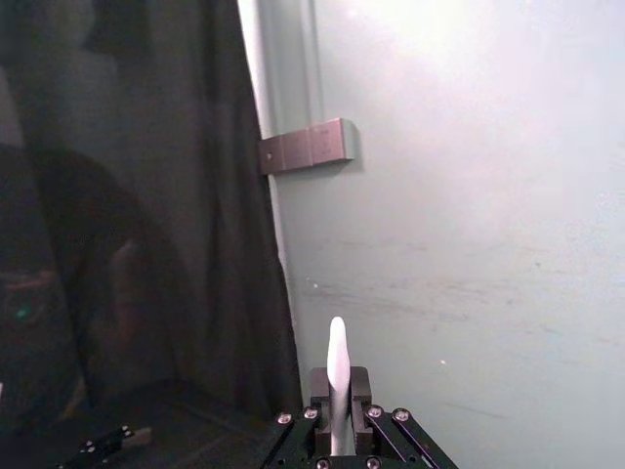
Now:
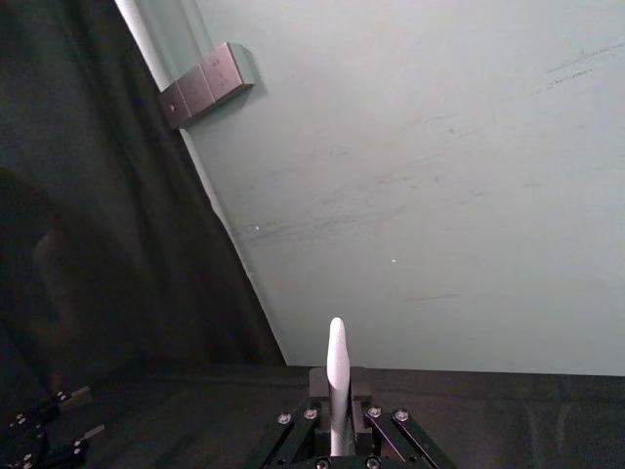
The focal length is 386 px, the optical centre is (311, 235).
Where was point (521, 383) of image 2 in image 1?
out of view
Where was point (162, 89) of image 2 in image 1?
[264, 137]
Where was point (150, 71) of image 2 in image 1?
[258, 119]
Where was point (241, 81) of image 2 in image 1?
[343, 155]
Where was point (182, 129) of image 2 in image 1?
[270, 175]
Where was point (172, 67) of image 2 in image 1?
[280, 122]
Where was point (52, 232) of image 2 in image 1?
[134, 243]
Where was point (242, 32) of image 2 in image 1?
[356, 112]
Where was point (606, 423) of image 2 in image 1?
out of view
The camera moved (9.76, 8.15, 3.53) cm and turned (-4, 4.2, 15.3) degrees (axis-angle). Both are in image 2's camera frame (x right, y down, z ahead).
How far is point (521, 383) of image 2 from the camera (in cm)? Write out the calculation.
Same point in image 1: out of view, so can't triangulate
Depth by eye ~ 38.6 cm
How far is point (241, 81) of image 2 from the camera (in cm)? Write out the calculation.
Same point in image 1: (343, 155)
Lens distortion: small
Without the rotation = (343, 155) rotated by (4, -4.2, -15.3) degrees = (289, 125)
Shift in x = 289 - 241 = 48 px
Pixels from centre = 289 - 311 = -22 px
Depth = (focal length * move right - pixels from centre * move ahead) / shift = (386 * 9.76 - (-22) * 3.53) / 48 = (3767.36 - (-77.66)) / 48 = 3845.02 / 48 = 80.1 cm
